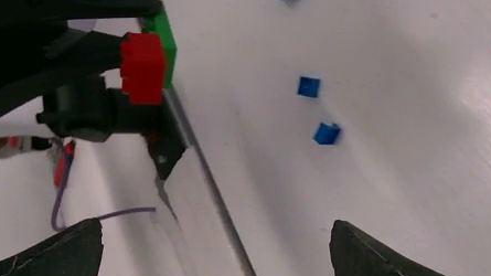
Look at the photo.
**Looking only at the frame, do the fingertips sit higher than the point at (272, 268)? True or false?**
True.

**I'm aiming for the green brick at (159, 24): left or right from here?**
Left.

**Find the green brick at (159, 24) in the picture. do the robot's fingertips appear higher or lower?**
Lower.

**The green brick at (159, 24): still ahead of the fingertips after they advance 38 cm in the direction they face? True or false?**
False.

